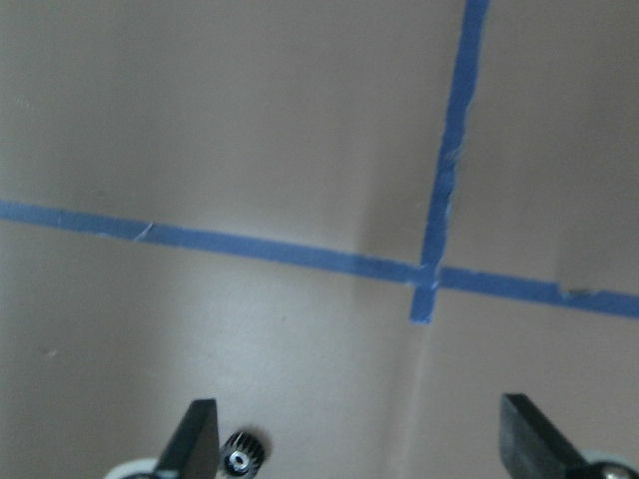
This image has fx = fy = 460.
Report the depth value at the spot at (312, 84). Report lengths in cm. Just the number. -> 20.5
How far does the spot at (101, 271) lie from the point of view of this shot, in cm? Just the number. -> 23.8
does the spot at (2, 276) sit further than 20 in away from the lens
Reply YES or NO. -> NO
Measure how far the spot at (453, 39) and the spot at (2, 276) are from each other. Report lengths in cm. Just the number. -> 25.6
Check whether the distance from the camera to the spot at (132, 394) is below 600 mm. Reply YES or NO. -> YES
